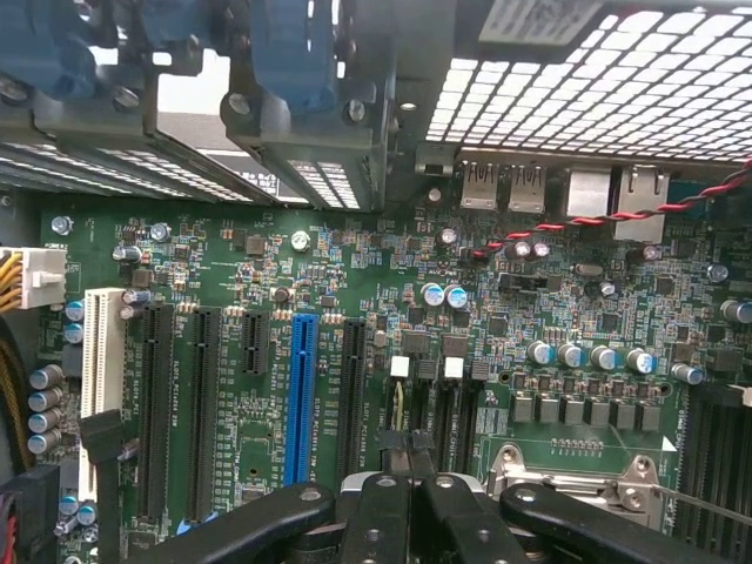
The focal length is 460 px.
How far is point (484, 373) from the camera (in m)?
0.17
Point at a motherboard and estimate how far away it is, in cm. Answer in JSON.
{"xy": [275, 337], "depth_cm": 19.3}
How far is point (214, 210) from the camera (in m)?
0.19
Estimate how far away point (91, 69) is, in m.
0.08
